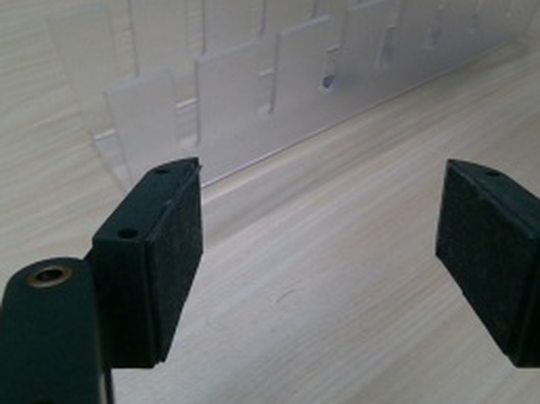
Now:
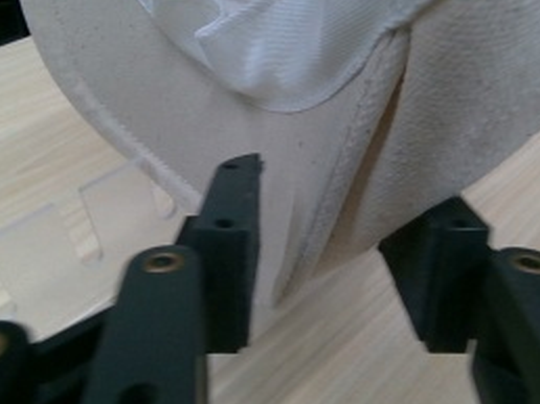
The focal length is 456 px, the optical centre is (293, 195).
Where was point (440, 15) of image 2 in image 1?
out of view
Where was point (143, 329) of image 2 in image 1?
on the gripper
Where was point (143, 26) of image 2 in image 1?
out of view
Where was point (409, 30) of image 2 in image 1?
out of view
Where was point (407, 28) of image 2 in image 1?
out of view
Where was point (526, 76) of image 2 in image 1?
out of view
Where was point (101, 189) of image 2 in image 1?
out of view
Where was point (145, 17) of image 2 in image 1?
out of view
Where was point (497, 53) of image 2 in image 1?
out of view
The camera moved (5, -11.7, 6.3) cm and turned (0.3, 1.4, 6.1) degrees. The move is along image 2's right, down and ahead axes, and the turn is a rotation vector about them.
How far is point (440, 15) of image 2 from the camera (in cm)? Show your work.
Match in image 1: out of view, so can't triangulate
Depth by eye ≈ 6.5 cm
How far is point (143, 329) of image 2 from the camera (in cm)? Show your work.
Match in image 1: it moves with the camera, so can't triangulate
Depth by eye ≈ 6.0 cm
